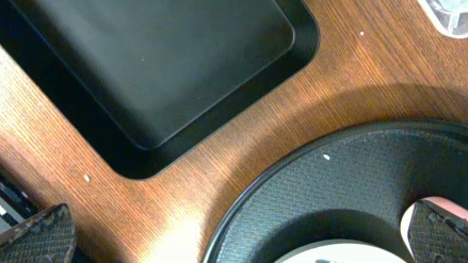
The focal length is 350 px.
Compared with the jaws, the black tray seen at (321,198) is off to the right.
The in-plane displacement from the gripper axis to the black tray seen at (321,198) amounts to 7 cm right and 15 cm down.
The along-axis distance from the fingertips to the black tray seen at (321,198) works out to 18 cm.
